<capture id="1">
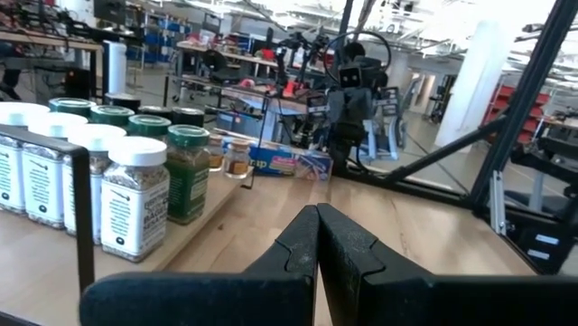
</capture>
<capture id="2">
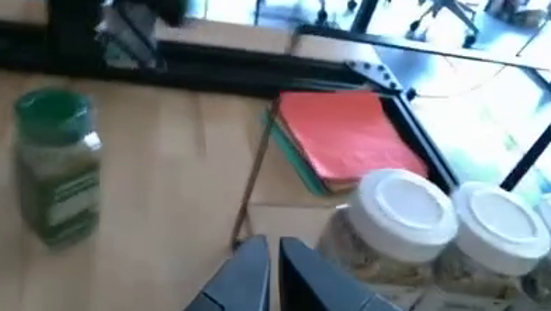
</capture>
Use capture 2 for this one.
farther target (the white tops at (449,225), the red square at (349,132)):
The red square
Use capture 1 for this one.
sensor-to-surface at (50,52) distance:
305.6 centimetres
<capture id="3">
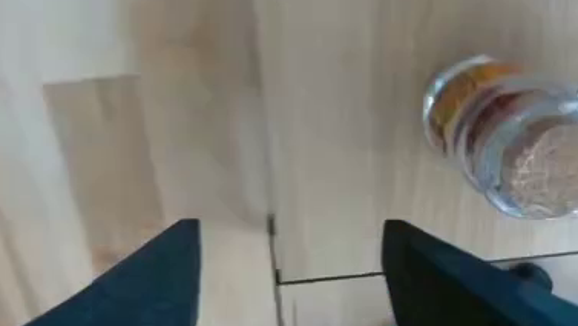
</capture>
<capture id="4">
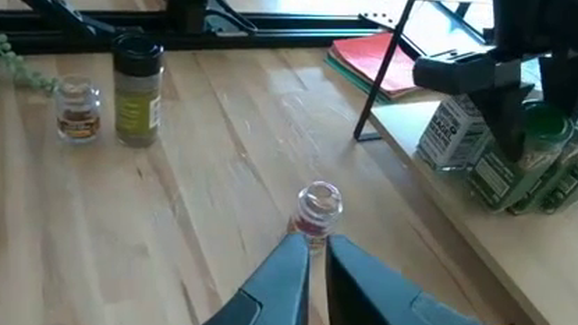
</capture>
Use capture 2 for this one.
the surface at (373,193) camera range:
20.1 centimetres
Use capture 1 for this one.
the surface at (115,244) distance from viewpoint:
23.0 centimetres
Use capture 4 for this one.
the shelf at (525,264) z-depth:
40.9 centimetres
